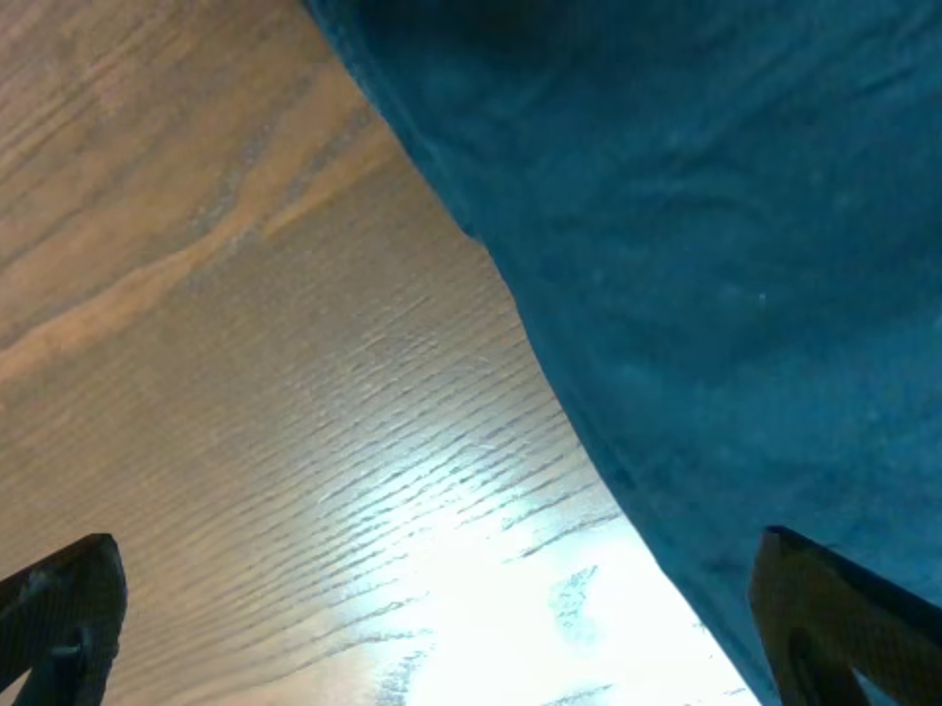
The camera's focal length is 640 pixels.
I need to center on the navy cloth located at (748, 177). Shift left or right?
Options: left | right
right
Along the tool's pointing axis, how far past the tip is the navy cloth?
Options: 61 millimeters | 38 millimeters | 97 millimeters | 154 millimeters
154 millimeters
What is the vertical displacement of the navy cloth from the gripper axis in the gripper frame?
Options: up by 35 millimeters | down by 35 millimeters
up by 35 millimeters
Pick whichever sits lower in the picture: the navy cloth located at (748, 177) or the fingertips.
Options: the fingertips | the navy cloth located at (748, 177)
the fingertips
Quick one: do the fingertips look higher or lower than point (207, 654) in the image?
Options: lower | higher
higher
